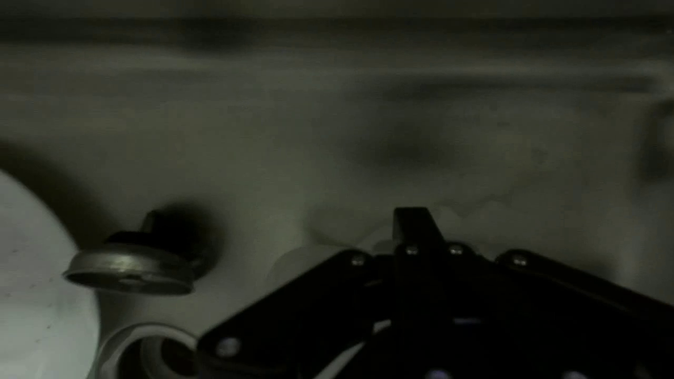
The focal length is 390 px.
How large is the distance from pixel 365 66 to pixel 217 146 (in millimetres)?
108

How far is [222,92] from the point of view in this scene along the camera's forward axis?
9.62 inches

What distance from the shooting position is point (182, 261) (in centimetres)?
24.3

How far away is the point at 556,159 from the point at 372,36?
133 millimetres

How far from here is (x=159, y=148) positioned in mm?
260

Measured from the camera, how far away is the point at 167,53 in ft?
0.788

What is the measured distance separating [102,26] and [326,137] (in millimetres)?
154

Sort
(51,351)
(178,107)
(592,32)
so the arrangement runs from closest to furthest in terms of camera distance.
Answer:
(592,32) → (178,107) → (51,351)

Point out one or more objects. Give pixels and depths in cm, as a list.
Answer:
- drain stopper (131, 271): 22.2 cm

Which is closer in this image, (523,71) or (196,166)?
(523,71)

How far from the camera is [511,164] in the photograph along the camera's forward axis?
237 mm

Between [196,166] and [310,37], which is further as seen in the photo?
[196,166]

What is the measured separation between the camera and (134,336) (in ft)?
0.994

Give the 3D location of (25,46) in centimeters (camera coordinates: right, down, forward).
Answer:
(-20.3, -9.4, 24.9)

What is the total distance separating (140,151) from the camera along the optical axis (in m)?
0.262

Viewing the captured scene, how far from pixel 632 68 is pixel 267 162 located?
0.722 ft

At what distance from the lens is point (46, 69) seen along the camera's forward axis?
0.253 m

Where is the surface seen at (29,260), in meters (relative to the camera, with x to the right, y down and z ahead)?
(-0.228, 0.051, 0.284)
